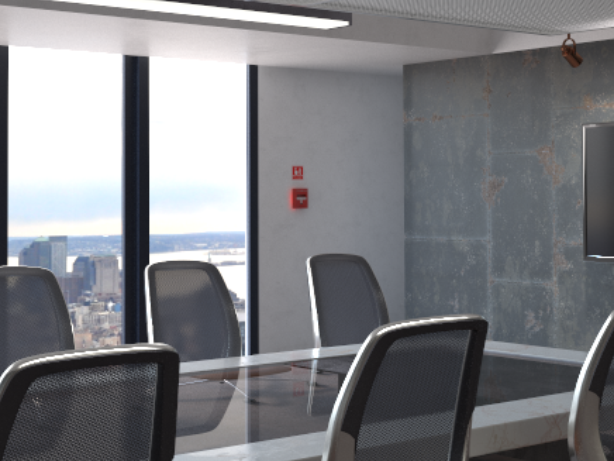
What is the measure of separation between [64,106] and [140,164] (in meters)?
0.75

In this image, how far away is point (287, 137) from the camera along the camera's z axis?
34.7ft

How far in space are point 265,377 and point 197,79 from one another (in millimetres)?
5388

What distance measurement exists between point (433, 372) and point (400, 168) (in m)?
8.16

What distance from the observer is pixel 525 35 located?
9.15 metres

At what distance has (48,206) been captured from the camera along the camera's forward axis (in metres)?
9.33

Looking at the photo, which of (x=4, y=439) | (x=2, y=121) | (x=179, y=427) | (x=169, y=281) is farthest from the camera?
(x=2, y=121)

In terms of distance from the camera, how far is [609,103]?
28.1 ft

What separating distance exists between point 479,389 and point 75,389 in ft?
7.62

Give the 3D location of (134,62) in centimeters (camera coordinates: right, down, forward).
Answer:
(-135, -131, 973)

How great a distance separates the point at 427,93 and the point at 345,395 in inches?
280

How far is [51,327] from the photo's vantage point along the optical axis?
546 centimetres

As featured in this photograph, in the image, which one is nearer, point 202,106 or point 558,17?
point 558,17

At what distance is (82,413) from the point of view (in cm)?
266

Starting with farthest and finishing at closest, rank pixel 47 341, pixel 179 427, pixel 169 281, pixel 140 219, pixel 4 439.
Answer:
1. pixel 140 219
2. pixel 169 281
3. pixel 47 341
4. pixel 179 427
5. pixel 4 439

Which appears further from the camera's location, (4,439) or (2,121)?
(2,121)

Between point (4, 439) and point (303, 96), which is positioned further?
point (303, 96)

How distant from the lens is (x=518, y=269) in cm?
928

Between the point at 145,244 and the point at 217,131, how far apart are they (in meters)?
1.13

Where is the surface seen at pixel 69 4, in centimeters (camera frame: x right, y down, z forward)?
(-138, -131, 723)

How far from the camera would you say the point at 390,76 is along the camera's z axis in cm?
1129

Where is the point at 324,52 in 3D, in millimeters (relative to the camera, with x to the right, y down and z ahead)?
(133, -1335, 9334)

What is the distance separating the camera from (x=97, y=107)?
9.56m
